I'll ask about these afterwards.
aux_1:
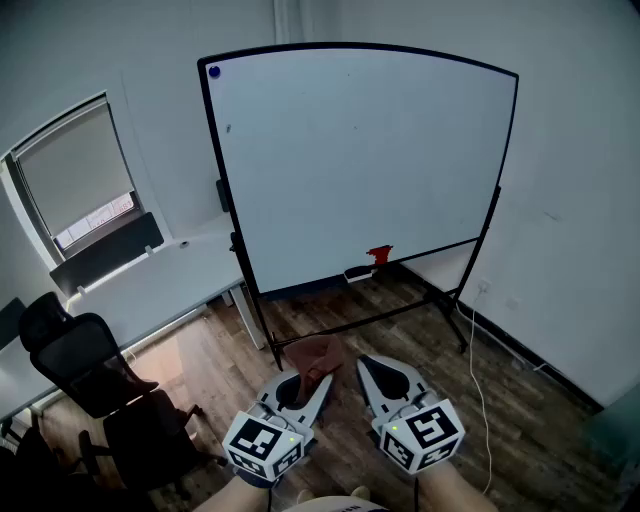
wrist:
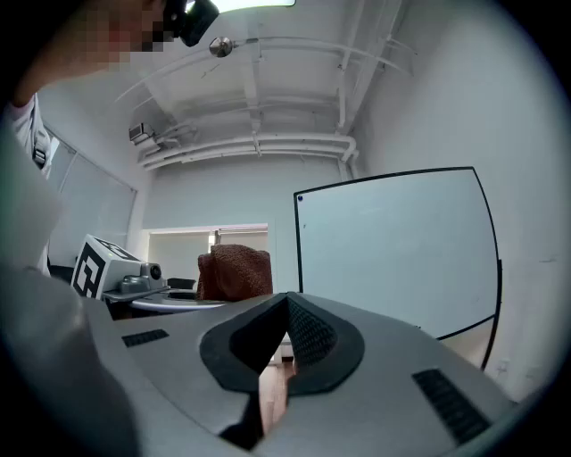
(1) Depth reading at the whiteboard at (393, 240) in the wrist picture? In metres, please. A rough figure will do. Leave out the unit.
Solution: 0.5
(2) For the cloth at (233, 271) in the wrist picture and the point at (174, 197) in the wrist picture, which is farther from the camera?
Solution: point at (174, 197) in the wrist picture
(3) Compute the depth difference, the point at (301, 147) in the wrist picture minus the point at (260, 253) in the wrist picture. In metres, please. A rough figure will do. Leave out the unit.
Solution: 1.5
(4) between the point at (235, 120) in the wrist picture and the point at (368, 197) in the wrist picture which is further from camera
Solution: point at (235, 120) in the wrist picture
